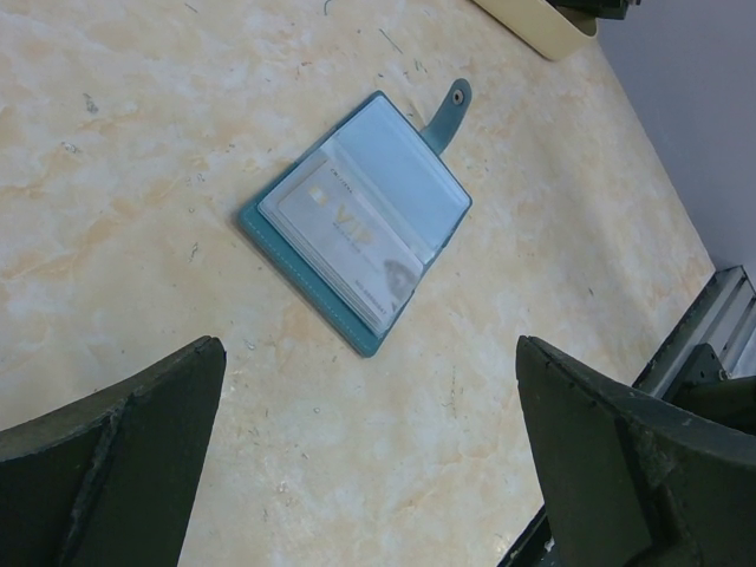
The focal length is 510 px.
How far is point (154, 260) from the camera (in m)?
0.23
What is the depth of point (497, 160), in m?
0.41
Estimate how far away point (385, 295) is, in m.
0.28
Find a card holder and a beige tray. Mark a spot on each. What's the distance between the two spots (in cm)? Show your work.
Card holder: at (353, 219), depth: about 28.9 cm
Beige tray: at (552, 28), depth: about 47.3 cm
Offset across the image: about 27.0 cm
Depth offset = 47.3 - 28.9 = 18.4 cm
Distance = sqrt(offset across the image^2 + depth offset^2) = sqrt(27.0^2 + 18.4^2) = 32.7 cm
